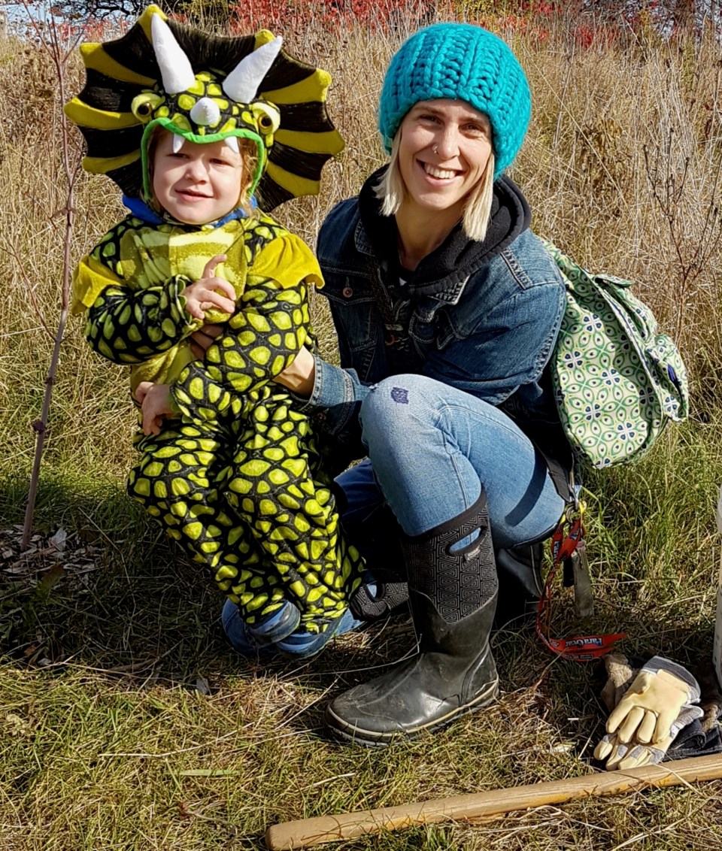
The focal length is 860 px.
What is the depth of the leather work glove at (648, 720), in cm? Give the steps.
Opposite edges: (693, 676), (606, 769)
Physical size ≈ 28.6 cm
Size in the image = √((693 - 606)² + (769 - 676)²) = 127 px
Depth = focal length × physical size / size in the image = 860 × 28.6 / 127 = 193.7 cm
